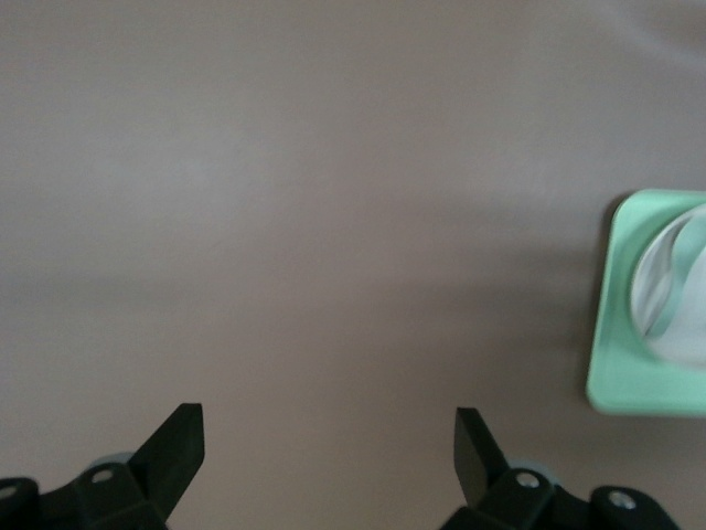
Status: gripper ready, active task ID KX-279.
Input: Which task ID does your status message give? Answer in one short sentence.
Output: The active task ID is KX-279.
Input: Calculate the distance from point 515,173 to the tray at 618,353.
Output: about 25 centimeters
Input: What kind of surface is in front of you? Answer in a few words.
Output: A plain, smooth greyish-brown surface.
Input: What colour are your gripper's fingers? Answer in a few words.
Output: Black.
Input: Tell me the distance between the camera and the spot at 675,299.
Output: about 49 centimeters
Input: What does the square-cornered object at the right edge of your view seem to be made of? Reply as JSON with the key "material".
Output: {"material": "plastic"}
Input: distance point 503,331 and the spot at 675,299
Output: about 20 centimeters
